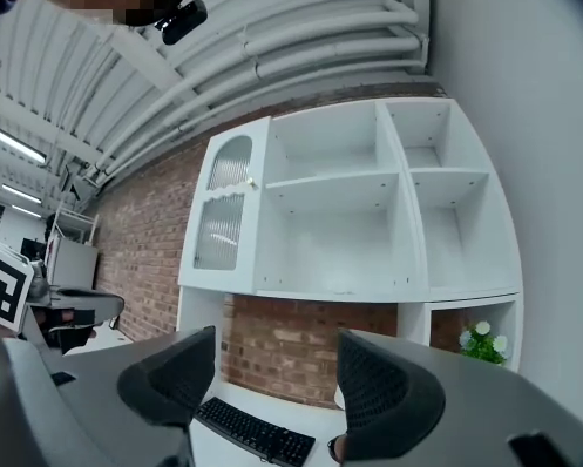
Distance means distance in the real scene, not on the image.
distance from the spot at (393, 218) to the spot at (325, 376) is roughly 25 inches
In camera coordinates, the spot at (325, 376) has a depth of 23 inches.
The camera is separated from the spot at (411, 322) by 15 inches.
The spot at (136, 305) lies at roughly 40 inches from the camera.
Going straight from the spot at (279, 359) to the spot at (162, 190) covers 62 inches.
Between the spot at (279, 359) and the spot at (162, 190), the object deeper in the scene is the spot at (162, 190).
